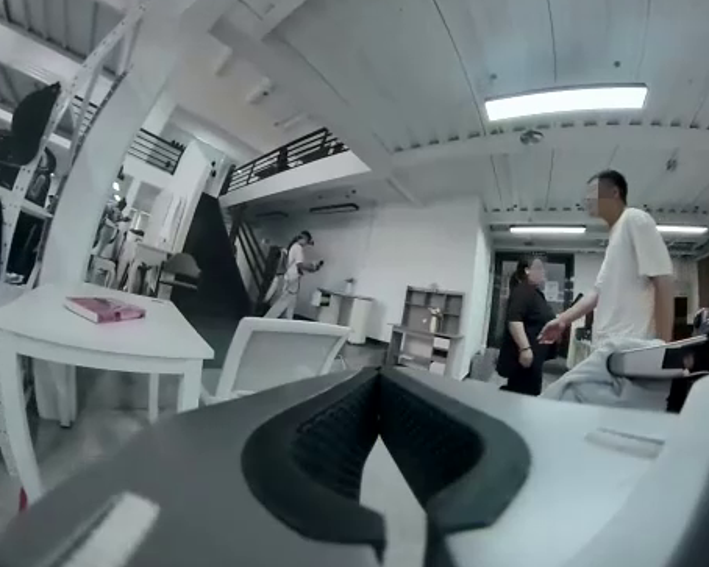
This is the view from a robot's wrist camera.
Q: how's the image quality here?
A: It's a bit soft with washed-out colours and strong wide-angle distortion, but the scene is readable.
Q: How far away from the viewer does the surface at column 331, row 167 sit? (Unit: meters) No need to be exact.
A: ~3.3 metres
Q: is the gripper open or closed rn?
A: It looks closed, with the fingertips meeting.
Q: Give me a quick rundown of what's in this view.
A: It's an indoor workspace with a white table holding a pinkish-red book, a white chair next to it, and a shelf unit further back. Two people are standing on the right, and another is near the stairs on the left, below a railed upper level. Black gripper fingers fill the bottom of the frame.
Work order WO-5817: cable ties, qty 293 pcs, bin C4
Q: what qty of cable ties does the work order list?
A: It lists 293 pcs.
